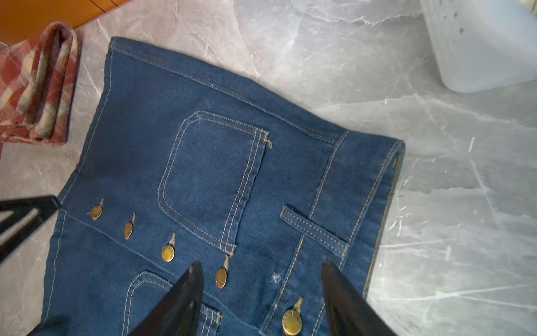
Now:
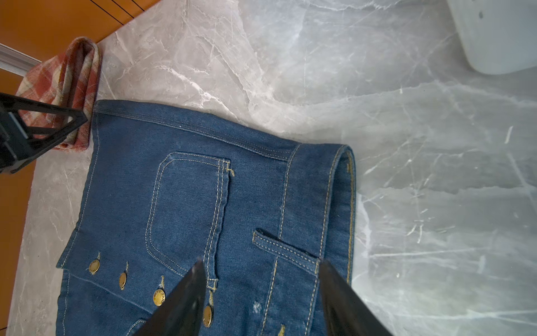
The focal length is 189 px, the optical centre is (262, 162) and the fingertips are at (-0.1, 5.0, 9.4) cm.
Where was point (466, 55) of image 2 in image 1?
[440, 74]
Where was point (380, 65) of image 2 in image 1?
[368, 77]
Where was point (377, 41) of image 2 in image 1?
[366, 54]
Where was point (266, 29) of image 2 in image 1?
[262, 33]
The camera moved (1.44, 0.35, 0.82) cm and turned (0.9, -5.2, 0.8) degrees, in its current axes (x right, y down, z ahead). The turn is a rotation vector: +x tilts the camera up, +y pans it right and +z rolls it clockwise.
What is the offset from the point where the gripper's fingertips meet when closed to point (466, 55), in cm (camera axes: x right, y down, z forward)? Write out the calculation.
In image 1: (440, 74)
Lens distortion: small
Corrected for the turn = (440, 74) rotated by (-0.9, 5.2, -0.8) degrees = (472, 66)
Parallax in y = 66 - 55 = 11 px
Pixels from centre = 66 - 162 = -96 px
Depth = (focal length × move down - pixels from centre × move ahead) / parallax = (189 × 0.35 - (-96) × 0.82) / 11 = (66.15 - (-78.72)) / 11 = 144.87 / 11 = 13.2 cm
Right of the camera ≈ 14.3 cm
Down from the camera ≈ -7.0 cm
From the fingertips = (right, down, depth) - fingertips = (14.3, -7.0, 13.2) - (-0.1, 5.0, 9.4) = (14.4, -12.0, 3.8) cm
Between the fingers? no
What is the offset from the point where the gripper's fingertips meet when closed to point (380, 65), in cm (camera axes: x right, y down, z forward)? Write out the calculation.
In image 1: (368, 77)
Lens distortion: small
Corrected for the turn = (368, 77) rotated by (-0.9, 5.2, -0.8) degrees = (390, 74)
Parallax in x = 390 - 380 = 10 px
Pixels from centre = 390 - 262 = 128 px
Depth = (focal length × move right - pixels from centre × move ahead) / parallax = (189 × 1.44 - 128 × 0.82) / 10 = (272.16 - 104.96) / 10 = 167.2 / 10 = 16.7 cm
Right of the camera ≈ 10.4 cm
Down from the camera ≈ -8.0 cm
From the fingertips = (right, down, depth) - fingertips = (10.4, -8.0, 16.7) - (-0.1, 5.0, 9.4) = (10.5, -13.0, 7.3) cm
Between the fingers? no
